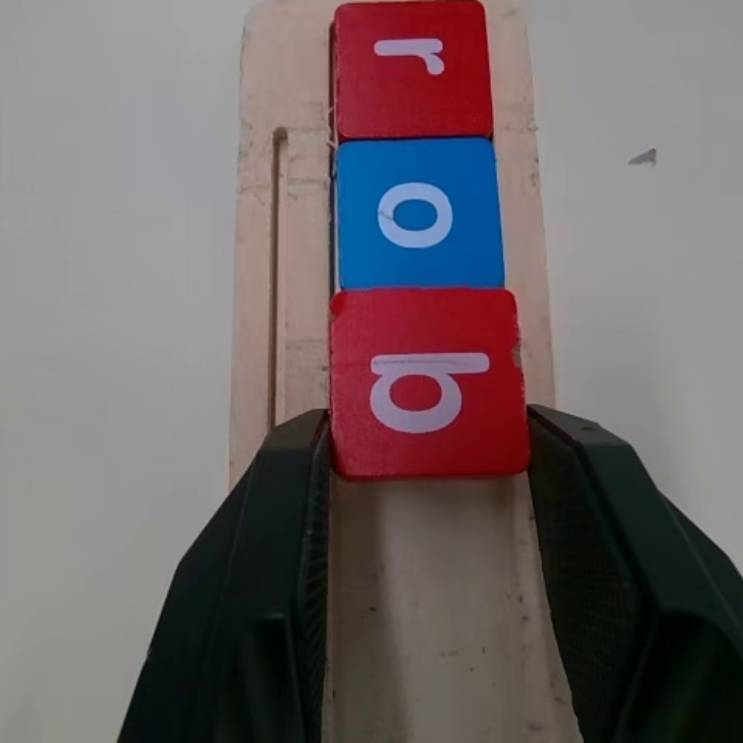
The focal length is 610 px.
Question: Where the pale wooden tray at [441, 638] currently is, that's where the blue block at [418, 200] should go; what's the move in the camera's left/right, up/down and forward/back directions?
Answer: 3 millimeters to the right, 75 millimeters down and 8 millimeters back

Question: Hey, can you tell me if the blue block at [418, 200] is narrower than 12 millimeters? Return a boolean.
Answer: False

